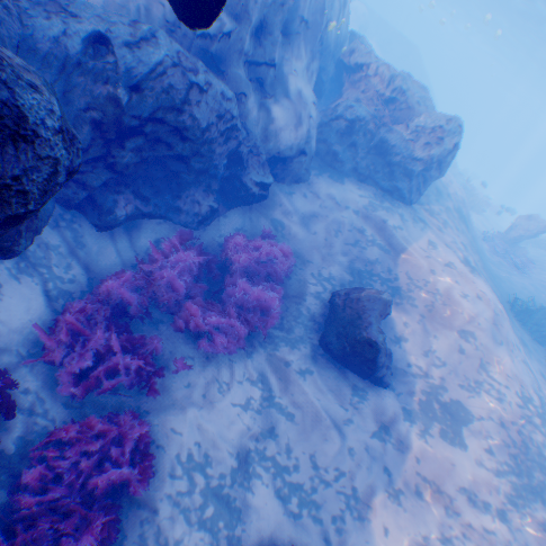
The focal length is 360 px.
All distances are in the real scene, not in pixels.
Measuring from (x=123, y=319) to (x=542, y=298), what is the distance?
61.5 feet

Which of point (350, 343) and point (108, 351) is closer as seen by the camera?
point (108, 351)

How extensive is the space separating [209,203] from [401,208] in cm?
657

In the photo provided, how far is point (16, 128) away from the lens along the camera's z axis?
2661 millimetres

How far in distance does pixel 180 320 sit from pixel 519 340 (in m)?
11.5

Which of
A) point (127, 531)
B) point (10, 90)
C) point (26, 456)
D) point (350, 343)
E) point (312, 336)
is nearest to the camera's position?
point (10, 90)

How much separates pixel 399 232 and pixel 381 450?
6300mm

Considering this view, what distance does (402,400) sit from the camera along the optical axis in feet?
26.3

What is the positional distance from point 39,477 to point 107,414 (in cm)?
118

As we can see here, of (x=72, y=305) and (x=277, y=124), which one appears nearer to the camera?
(x=72, y=305)

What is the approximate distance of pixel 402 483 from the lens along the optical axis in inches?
269

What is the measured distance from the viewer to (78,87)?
5.58 meters

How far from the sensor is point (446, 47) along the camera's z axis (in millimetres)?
83267

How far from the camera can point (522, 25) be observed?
122 feet

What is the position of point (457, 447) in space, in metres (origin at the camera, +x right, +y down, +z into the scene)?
(3.67, 3.52, 7.66)

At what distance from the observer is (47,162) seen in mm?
2873

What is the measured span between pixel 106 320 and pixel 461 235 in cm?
1332

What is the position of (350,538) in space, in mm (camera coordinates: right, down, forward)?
(1248, 4395, 6091)

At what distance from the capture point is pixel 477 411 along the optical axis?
8348mm

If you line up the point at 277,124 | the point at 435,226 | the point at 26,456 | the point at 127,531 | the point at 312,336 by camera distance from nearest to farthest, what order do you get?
the point at 26,456, the point at 127,531, the point at 312,336, the point at 277,124, the point at 435,226

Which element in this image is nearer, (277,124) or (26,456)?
(26,456)

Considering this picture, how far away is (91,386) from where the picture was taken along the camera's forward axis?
17.7 feet

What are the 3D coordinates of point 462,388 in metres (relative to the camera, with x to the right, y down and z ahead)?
(4.23, 2.63, 8.63)
